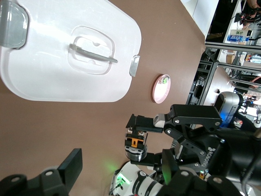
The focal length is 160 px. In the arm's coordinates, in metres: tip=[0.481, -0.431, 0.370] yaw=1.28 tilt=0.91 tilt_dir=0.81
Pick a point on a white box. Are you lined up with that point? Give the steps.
White box: pixel (49, 69)
Going straight down, the gripper lands at: (37, 100)
Offset right in the image ~ 0.034 m
Offset up in the image ~ 0.053 m
Image right, in the arm's axes = (cos(yaw), sin(yaw)) = (cos(1.28), sin(1.28)) = (0.287, 0.958)
Image up, in the arm's axes = (-sin(yaw), cos(yaw)) = (-0.958, 0.287)
Move = offset right * image right + offset up * image up = 0.034 * (0.287, 0.958) + 0.053 * (-0.958, 0.287) = (-0.041, 0.048) m
New position = tip + move = (0.481, -0.431) + (-0.041, 0.048) = (0.440, -0.383) m
Length of the move = sqrt((-0.041)**2 + 0.048**2) = 0.063 m
Lined up (within 0.02 m)? 0.063 >= 0.02, so no
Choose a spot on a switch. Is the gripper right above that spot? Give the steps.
Switch: pixel (136, 143)
Going straight down, the gripper lands at: (37, 100)
Offset right in the image ~ 0.044 m
Offset up in the image ~ -0.019 m
Image right, in the arm's axes = (cos(yaw), sin(yaw)) = (cos(1.28), sin(1.28)) = (0.287, 0.958)
Image up, in the arm's axes = (-sin(yaw), cos(yaw)) = (-0.958, 0.287)
Move = offset right * image right + offset up * image up = 0.044 * (0.287, 0.958) + (-0.019) * (-0.958, 0.287) = (0.031, 0.037) m
New position = tip + move = (0.481, -0.431) + (0.031, 0.037) = (0.512, -0.394) m
Length of the move = sqrt(0.031**2 + 0.037**2) = 0.048 m
Lined up (within 0.02 m)? 0.048 >= 0.02, so no
